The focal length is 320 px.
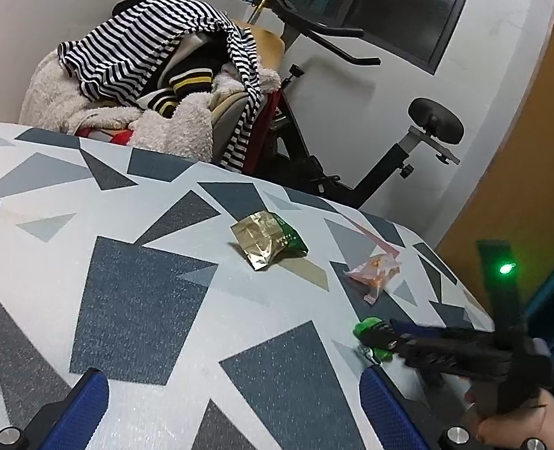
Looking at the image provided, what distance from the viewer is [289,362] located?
0.236 m

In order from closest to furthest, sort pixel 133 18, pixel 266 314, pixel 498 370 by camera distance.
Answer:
pixel 498 370, pixel 266 314, pixel 133 18

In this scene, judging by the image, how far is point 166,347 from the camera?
0.199 m

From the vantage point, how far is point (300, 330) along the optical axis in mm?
274

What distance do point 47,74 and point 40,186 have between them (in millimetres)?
570

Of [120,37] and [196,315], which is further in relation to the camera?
[120,37]

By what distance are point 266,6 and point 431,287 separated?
146.4 centimetres

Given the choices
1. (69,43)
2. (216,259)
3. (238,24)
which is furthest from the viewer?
(238,24)

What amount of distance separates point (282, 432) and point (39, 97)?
0.879 meters

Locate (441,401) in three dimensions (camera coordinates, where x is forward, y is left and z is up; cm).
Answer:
(26.7, -18.0, -17.2)

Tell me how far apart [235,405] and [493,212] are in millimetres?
741

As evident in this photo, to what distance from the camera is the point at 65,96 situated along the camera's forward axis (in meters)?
0.624

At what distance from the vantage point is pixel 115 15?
727 mm

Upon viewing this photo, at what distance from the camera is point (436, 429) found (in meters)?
0.072

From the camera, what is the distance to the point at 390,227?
2.190 feet

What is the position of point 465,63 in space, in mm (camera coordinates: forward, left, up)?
(1029, -784, 687)

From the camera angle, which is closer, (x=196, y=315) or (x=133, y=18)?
(x=196, y=315)

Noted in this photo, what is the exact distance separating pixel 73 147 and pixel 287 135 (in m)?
0.856

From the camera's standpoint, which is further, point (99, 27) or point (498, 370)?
point (99, 27)

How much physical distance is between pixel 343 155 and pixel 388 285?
1.005 meters

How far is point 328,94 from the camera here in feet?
4.324

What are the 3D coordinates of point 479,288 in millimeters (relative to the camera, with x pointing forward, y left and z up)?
(698, -528, -137)

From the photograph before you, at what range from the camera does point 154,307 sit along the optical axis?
22.5 cm
